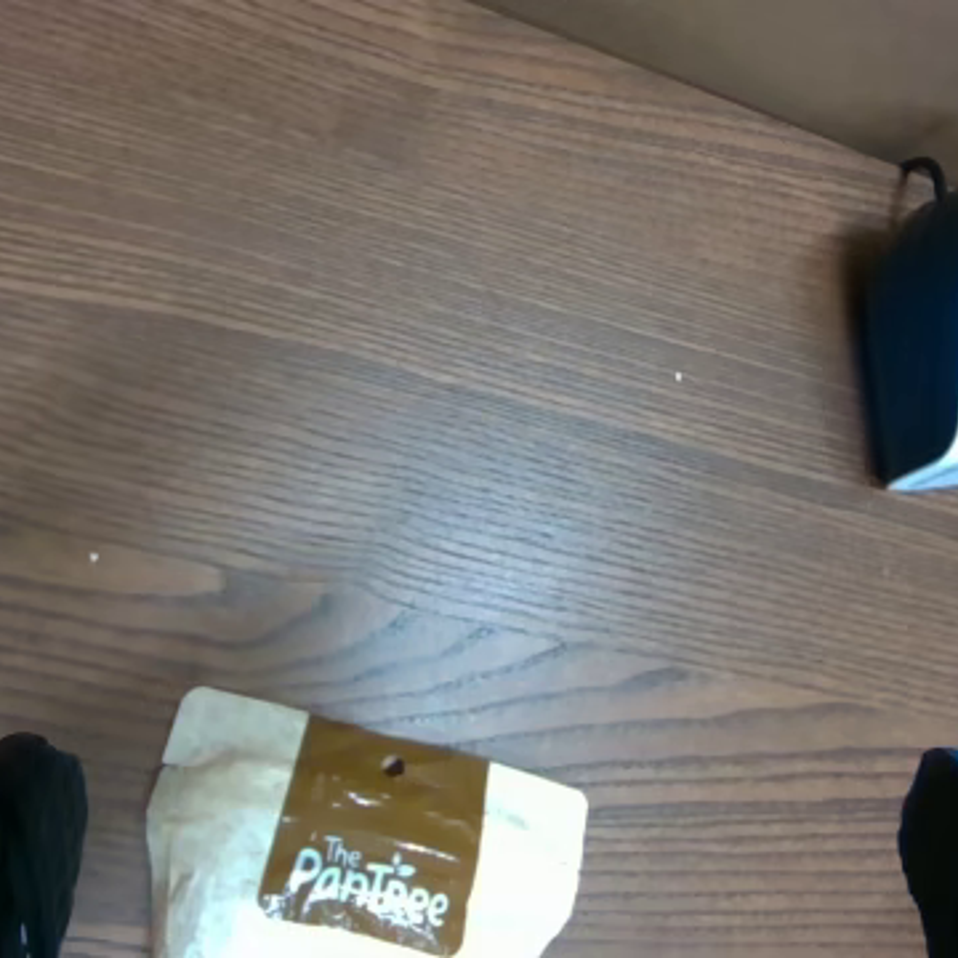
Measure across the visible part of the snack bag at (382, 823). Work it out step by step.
Actual size ≈ 15.5 cm
Opposite edges: (147, 823), (584, 823)
Apparent size = 584 - 147 = 437 px
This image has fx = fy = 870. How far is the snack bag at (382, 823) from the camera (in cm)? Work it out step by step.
Distance from the camera = focal length · actual size / apparent size = 870 · 15.5 / 437 = 30.9 cm
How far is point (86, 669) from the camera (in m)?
0.294
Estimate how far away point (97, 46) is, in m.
0.323
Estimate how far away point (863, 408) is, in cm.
39.2
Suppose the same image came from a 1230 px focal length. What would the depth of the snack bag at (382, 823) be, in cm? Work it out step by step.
Distance from the camera = focal length · actual size / apparent size = 1230 · 15.5 / 437 = 43.6 cm
